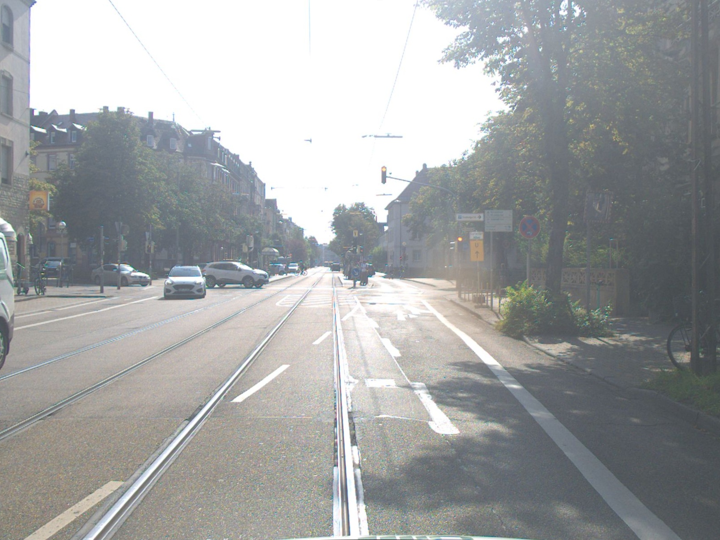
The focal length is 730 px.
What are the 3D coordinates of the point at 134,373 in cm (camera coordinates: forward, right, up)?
(1039, -320, -140)

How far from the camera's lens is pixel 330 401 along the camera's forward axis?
321 inches

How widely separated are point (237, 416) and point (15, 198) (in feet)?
121

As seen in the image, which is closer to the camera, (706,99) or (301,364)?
(706,99)

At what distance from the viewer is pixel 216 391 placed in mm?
8853

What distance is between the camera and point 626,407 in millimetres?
8592

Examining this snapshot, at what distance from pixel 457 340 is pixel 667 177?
12458 millimetres

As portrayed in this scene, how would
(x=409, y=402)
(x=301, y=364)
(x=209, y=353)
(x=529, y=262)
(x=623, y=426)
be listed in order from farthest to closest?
(x=529, y=262)
(x=209, y=353)
(x=301, y=364)
(x=409, y=402)
(x=623, y=426)

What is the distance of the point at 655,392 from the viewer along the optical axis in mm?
9038

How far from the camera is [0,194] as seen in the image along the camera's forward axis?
37.6 m

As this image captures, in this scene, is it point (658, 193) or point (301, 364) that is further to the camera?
point (658, 193)

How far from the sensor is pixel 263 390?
8.78 metres

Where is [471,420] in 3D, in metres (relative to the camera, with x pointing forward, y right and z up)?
(7.36, 1.14, -1.45)

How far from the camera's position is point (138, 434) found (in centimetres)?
660

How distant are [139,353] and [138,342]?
1.81 meters

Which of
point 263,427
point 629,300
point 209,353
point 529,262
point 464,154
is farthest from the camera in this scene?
point 464,154

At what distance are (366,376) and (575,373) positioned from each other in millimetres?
3509

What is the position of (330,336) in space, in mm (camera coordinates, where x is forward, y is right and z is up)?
(15582, -641, -1353)

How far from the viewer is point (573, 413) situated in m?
7.96

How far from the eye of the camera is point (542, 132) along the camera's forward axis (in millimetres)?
17542

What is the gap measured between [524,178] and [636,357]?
31.7 meters

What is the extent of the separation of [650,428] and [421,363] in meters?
4.80
